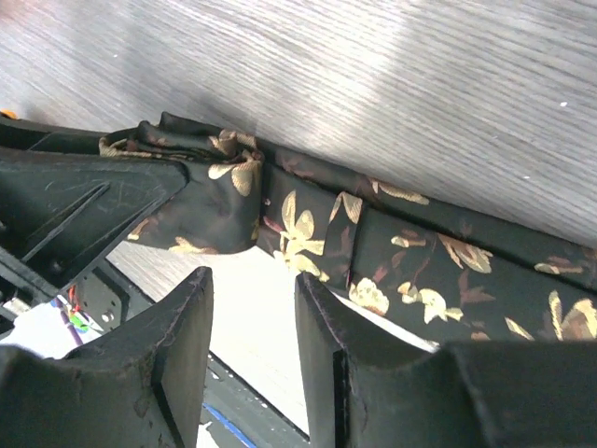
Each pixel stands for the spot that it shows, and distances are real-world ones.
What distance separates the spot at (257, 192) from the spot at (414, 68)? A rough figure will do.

84 millimeters

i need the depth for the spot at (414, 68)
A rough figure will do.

153 millimeters

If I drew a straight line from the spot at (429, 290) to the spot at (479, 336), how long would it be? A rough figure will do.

26 millimeters

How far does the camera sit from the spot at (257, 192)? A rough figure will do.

191 millimeters

